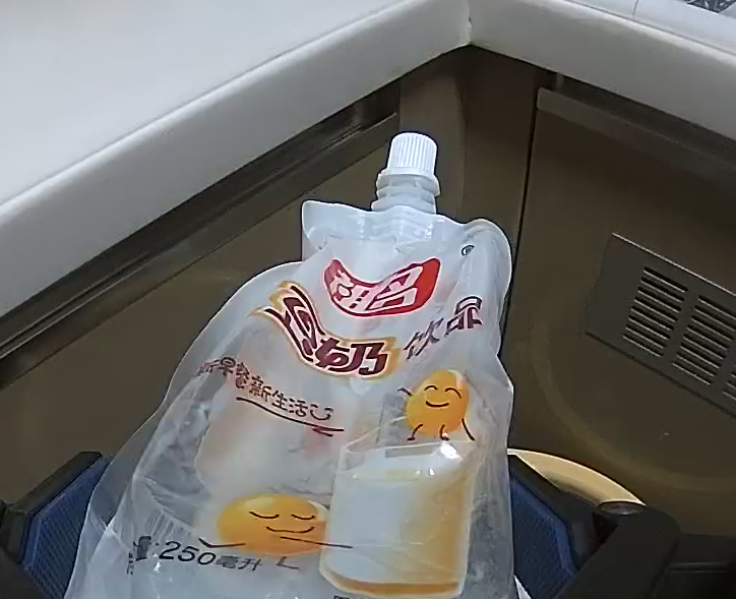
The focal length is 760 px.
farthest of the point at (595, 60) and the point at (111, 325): The point at (595, 60)
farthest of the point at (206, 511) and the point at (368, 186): The point at (368, 186)
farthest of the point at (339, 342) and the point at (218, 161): The point at (218, 161)
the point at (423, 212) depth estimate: 19 centimetres
